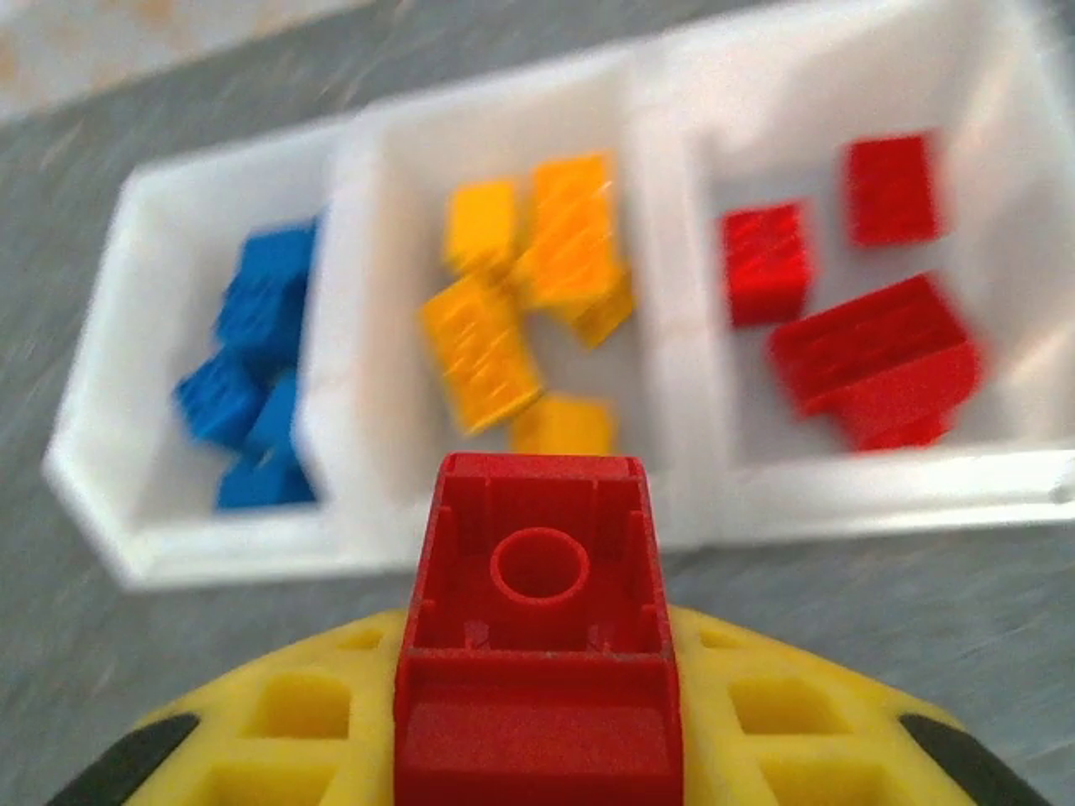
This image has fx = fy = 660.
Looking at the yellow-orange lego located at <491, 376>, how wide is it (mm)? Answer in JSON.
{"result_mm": 35}
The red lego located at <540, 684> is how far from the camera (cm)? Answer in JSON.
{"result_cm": 7.3}
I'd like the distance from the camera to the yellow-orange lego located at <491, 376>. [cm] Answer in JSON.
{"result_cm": 25.6}
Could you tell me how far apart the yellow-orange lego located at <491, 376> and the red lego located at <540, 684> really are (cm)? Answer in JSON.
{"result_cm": 18.8}
